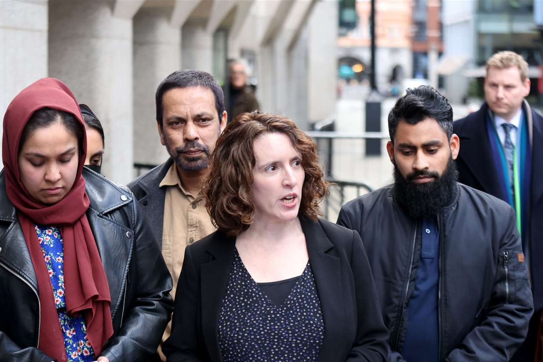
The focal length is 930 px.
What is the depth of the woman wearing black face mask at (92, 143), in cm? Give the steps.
Edges: (88, 106), (95, 171)
Physical span ≈ 34.1 cm
Span in pixels = √((95 - 88)² + (171 - 106)²) = 65 px
Depth = focal length × physical span / span in pixels = 930 × 34.1 / 65 = 487.9 cm
